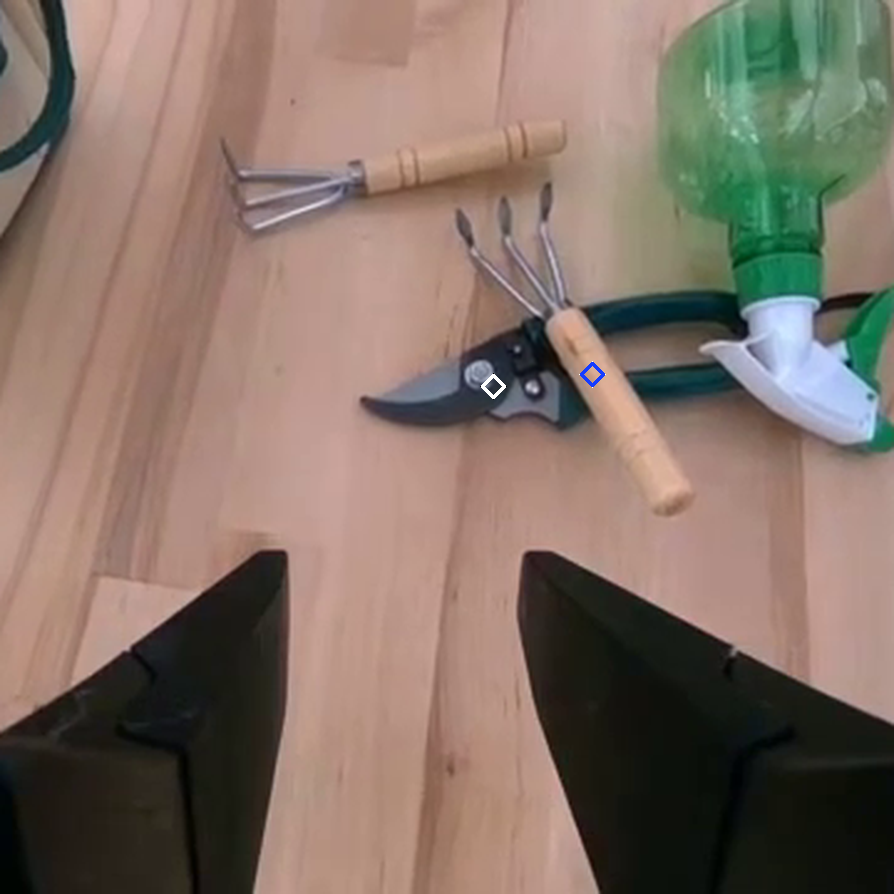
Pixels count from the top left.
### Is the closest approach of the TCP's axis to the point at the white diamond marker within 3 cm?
Nope

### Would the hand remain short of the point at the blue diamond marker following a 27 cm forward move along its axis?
Nope

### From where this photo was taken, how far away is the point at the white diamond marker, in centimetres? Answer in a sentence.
The point at the white diamond marker sits about 33.0 cm away.

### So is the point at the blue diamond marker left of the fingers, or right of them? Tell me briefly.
Should be right.

